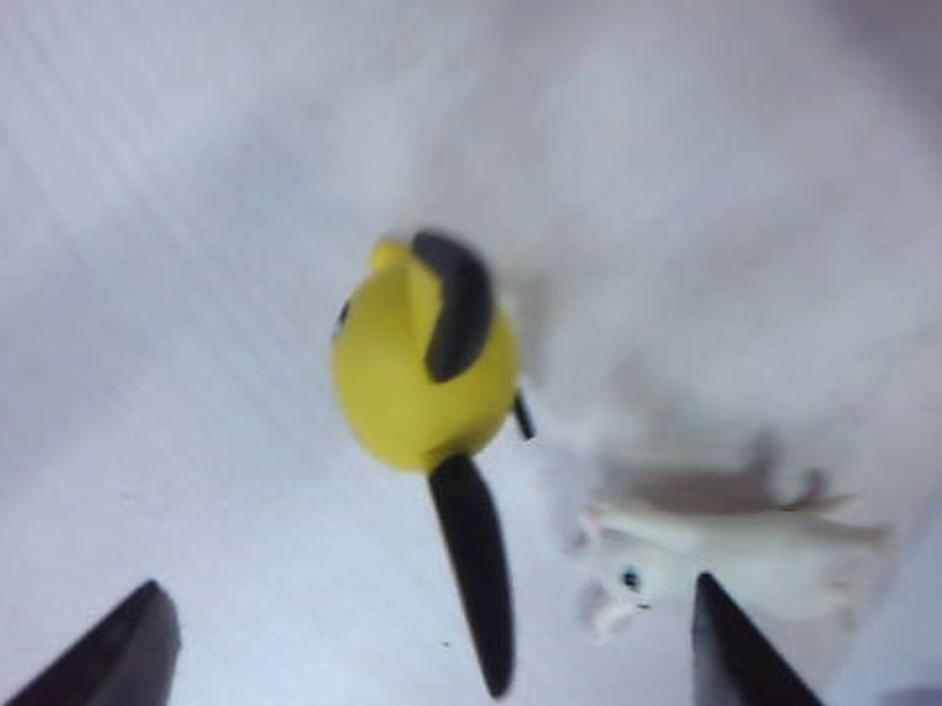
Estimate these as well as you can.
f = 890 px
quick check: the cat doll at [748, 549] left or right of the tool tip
right

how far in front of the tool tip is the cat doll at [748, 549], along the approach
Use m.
0.064

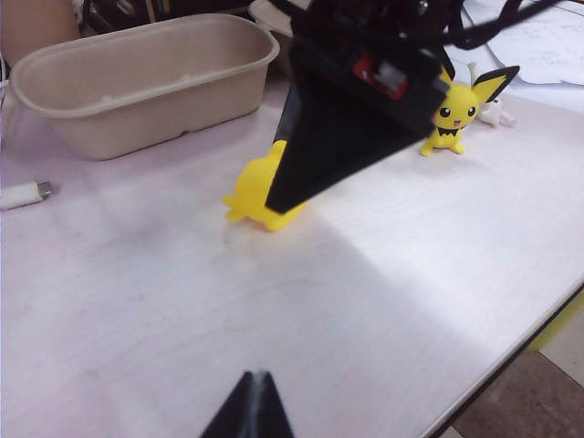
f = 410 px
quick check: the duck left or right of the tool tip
left

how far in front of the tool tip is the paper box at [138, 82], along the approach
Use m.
0.297

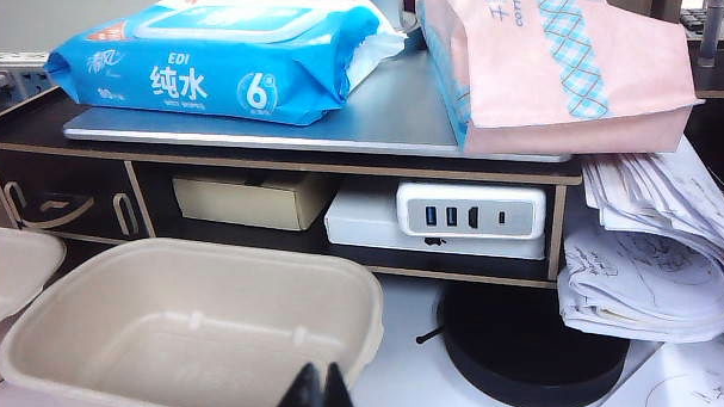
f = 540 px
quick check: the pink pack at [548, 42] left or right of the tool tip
right

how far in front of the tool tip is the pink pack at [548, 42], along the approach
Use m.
0.182

